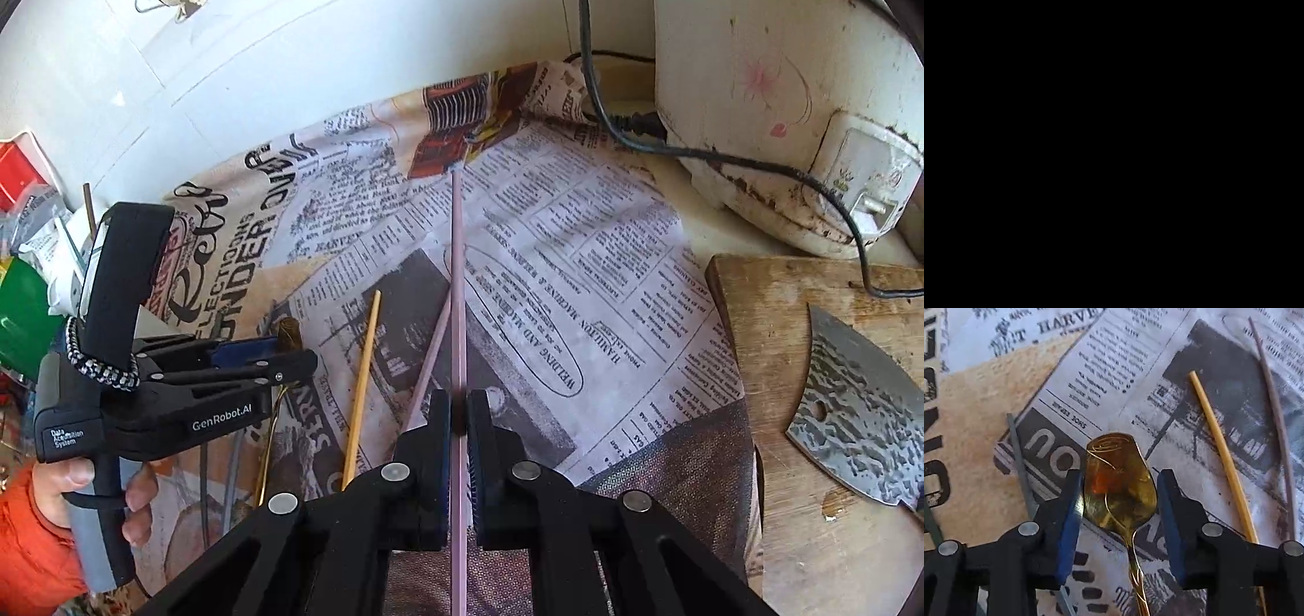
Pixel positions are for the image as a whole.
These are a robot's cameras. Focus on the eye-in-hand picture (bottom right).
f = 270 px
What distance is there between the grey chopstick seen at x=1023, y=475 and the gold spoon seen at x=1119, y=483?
The grey chopstick seen at x=1023, y=475 and the gold spoon seen at x=1119, y=483 are 51 mm apart.
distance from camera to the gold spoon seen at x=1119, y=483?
The gold spoon seen at x=1119, y=483 sits 122 mm from the camera.
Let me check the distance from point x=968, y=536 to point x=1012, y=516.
Between point x=968, y=536 and point x=1012, y=516, the distance is 30 mm.
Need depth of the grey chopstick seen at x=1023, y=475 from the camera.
The image puts the grey chopstick seen at x=1023, y=475 at a depth of 136 mm.
